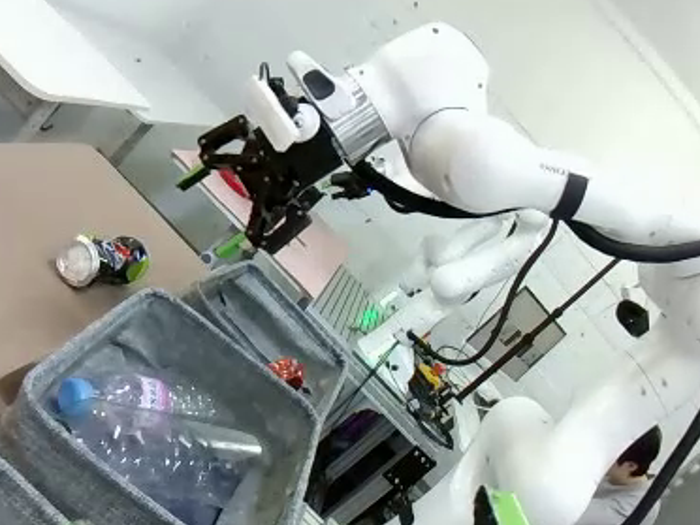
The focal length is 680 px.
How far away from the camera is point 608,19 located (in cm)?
302.8

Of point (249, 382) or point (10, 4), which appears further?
point (10, 4)

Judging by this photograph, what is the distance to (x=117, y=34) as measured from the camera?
2.572m

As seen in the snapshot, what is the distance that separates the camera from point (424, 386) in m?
2.335

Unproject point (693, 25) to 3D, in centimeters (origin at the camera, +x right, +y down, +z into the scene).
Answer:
(162.8, -113.6, 280.8)

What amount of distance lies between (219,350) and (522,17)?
9.495 ft

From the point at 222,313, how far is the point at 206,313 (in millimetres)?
51

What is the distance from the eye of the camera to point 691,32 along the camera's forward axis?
2829mm

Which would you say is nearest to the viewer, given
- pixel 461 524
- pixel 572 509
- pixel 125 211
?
pixel 572 509

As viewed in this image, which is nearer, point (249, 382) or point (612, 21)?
point (249, 382)

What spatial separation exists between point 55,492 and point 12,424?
0.054 m

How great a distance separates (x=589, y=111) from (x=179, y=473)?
3046 millimetres

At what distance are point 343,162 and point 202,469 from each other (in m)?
0.335

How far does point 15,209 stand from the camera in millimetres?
724

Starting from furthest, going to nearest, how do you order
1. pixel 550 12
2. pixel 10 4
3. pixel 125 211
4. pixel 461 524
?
pixel 550 12
pixel 10 4
pixel 125 211
pixel 461 524

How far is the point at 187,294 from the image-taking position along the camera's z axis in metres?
0.805

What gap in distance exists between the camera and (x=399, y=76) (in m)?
0.672

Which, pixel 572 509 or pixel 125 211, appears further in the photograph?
pixel 125 211

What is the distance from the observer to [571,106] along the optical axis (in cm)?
316.5

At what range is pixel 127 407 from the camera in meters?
0.569

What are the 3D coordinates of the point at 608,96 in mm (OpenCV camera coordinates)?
(1272, -823, 3126)

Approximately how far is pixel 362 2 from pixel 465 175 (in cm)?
277.3

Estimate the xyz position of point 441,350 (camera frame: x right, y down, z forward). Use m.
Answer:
(0.389, 0.367, 2.854)
